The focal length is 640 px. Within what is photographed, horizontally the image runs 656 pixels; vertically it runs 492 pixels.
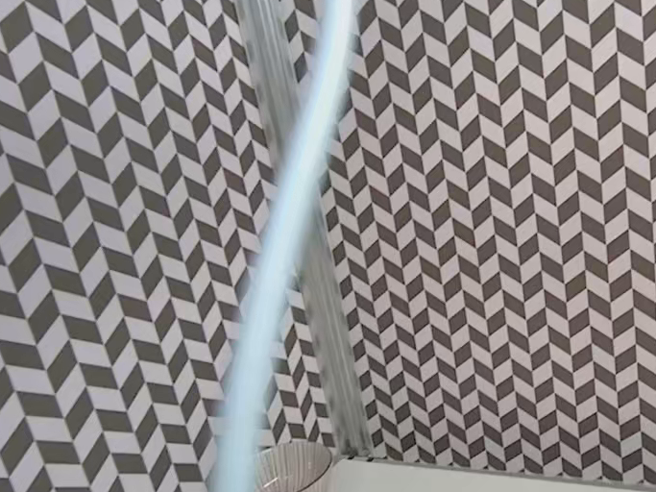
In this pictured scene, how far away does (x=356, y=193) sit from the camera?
29.45 inches

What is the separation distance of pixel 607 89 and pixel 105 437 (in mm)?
530

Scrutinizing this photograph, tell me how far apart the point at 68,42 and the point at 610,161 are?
0.468 metres

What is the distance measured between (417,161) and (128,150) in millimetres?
269

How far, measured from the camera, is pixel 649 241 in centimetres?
56.7

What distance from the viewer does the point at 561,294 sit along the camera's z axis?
63.4cm

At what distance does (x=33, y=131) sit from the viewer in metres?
0.577

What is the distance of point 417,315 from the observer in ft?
2.454

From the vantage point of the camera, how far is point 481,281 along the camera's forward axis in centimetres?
68.4

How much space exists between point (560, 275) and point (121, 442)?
434 mm

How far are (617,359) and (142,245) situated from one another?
470 millimetres

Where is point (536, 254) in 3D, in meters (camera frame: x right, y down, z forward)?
(0.218, 0.008, 0.639)

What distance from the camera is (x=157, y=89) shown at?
66.8 cm

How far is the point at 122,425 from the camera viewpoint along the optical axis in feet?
2.074

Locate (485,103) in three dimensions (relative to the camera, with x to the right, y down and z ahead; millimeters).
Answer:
(159, -131, 626)

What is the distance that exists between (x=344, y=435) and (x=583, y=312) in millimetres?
374

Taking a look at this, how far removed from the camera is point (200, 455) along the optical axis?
0.703 m

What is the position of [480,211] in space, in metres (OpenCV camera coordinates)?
(0.164, -0.032, 0.662)
